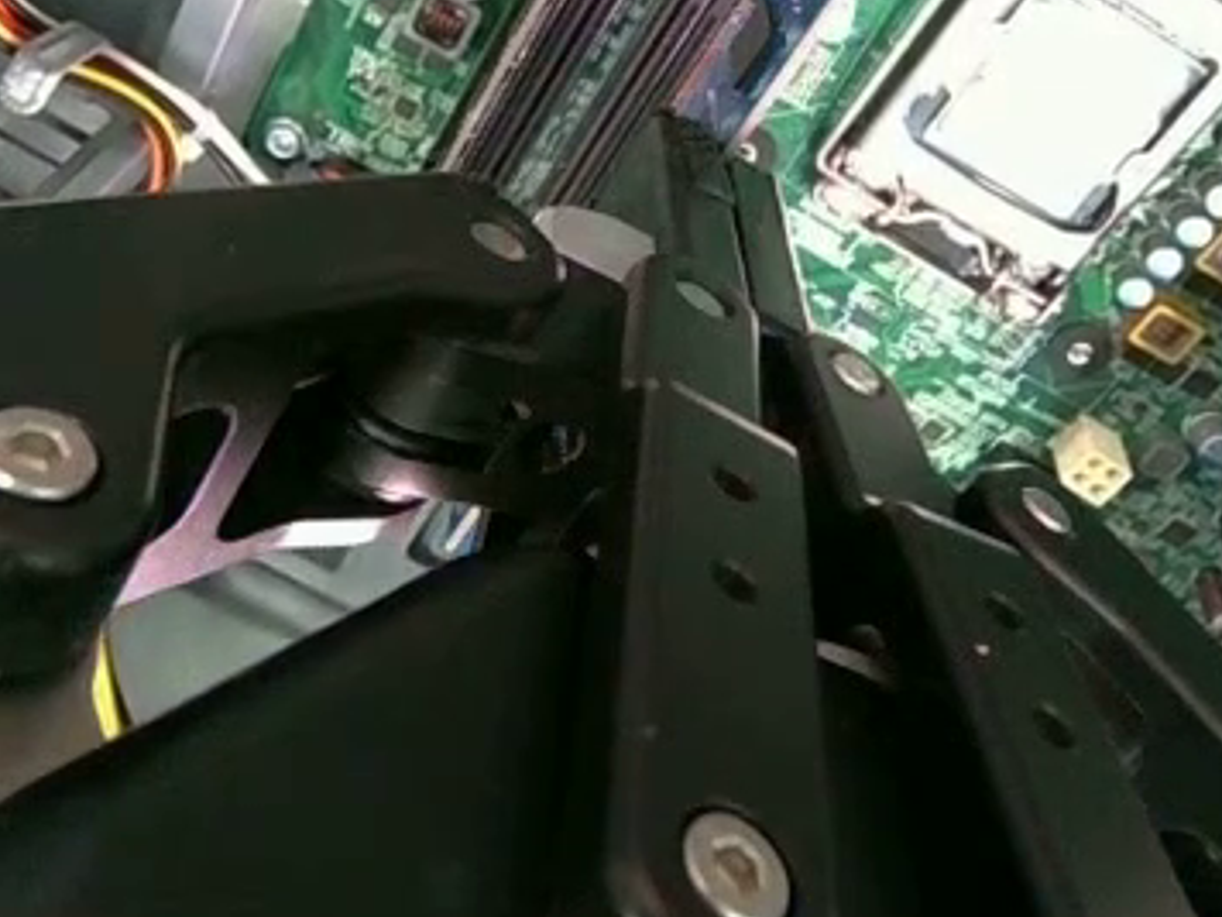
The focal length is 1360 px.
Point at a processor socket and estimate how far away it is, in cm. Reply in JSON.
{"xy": [1055, 84], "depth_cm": 22.6}
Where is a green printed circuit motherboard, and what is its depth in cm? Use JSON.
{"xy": [1192, 25], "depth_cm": 21.8}
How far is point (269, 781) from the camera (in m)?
0.064
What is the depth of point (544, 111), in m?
0.241
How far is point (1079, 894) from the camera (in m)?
0.070
